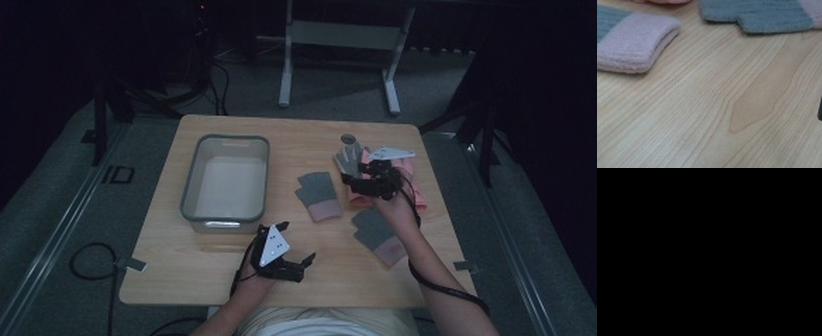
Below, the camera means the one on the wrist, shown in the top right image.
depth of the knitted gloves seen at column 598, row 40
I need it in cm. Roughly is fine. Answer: 21 centimeters
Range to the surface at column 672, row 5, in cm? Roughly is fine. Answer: 29 centimeters
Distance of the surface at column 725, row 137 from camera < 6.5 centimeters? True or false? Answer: false
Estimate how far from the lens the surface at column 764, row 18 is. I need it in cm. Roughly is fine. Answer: 25 centimeters
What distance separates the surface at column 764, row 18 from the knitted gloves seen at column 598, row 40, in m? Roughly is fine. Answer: 0.15 meters
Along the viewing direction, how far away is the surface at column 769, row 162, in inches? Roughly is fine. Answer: 6 inches
